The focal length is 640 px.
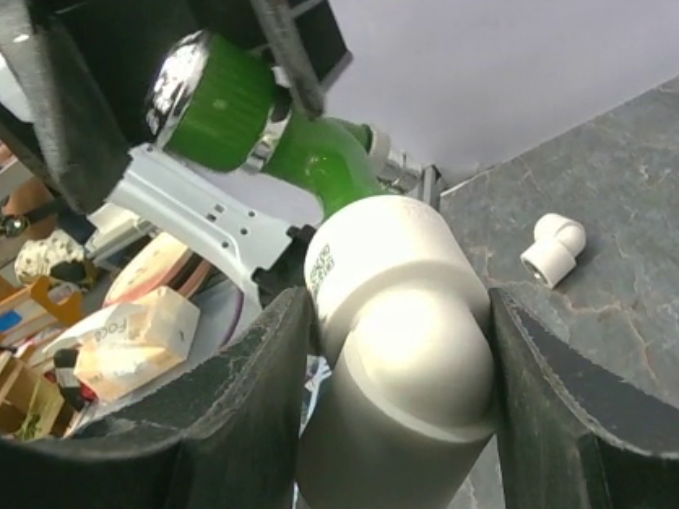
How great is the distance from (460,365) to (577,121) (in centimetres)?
71.0

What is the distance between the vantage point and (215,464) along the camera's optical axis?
0.258ft

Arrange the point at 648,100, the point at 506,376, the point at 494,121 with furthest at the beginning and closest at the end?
the point at 494,121
the point at 648,100
the point at 506,376

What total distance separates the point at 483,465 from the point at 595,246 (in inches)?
8.24

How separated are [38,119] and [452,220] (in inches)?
22.45

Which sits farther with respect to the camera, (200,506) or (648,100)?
(648,100)

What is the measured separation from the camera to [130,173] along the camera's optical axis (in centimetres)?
54.9

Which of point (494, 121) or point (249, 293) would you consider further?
point (494, 121)

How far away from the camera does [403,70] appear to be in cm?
74.3

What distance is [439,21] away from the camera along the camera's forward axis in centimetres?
69.7

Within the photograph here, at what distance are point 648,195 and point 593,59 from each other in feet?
0.795

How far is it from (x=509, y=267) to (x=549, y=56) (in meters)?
0.282

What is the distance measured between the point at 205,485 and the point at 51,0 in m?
0.190

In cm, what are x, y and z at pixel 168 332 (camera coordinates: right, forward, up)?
(-22.0, 86.1, -10.0)

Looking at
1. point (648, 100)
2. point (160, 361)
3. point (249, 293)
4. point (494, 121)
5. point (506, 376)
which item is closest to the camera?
point (506, 376)

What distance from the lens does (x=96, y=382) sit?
88.0 centimetres

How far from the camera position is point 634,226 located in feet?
1.677

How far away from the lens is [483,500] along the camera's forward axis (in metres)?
0.433

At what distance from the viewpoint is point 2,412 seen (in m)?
2.452

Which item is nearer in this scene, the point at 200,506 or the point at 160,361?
the point at 200,506

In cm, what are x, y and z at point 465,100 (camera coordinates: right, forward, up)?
(15.3, 75.3, 18.8)

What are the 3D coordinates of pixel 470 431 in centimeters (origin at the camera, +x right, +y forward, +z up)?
(2.4, 11.8, -3.3)

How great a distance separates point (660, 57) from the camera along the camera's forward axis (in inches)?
26.64
